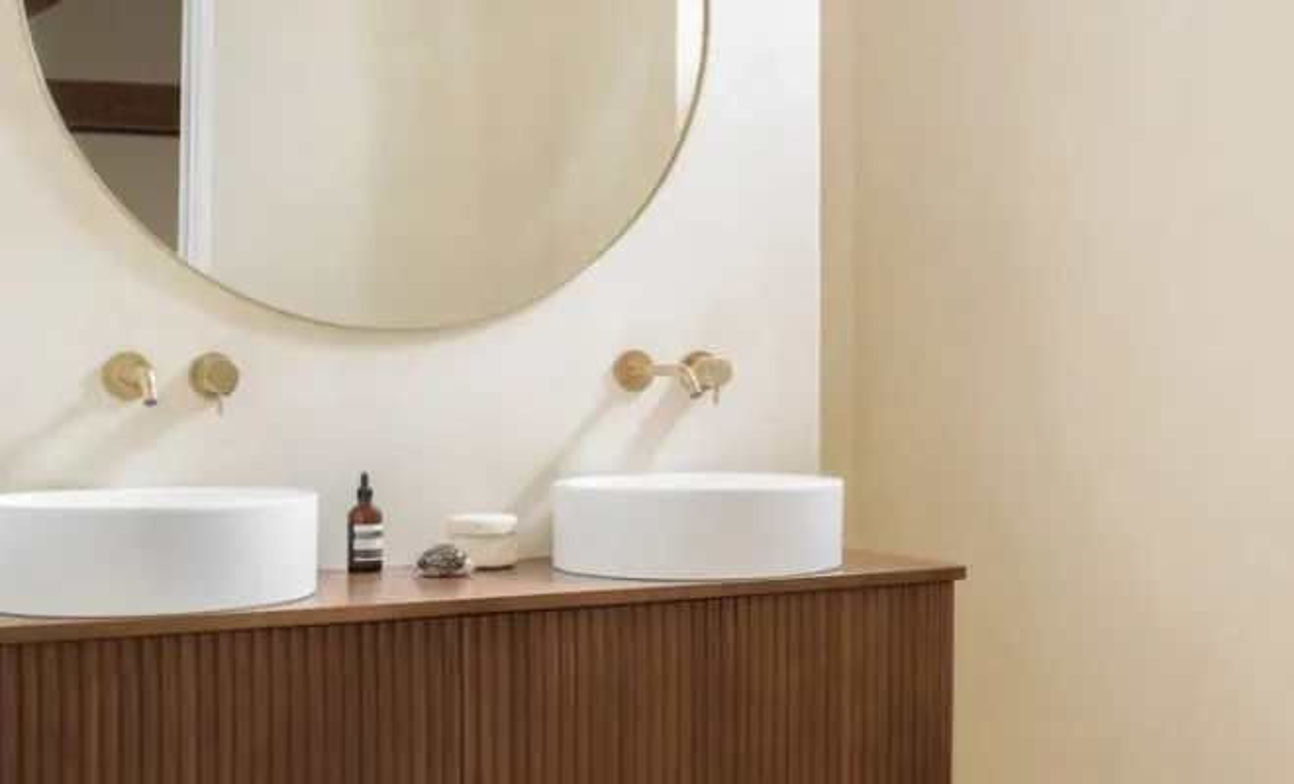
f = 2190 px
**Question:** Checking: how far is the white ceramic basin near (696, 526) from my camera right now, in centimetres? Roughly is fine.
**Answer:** Its depth is about 291 cm.

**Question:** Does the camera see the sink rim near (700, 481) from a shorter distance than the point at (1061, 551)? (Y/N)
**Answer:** Y

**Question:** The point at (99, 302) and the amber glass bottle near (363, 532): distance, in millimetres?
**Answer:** ~465 mm

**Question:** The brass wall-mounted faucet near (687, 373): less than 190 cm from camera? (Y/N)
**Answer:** N

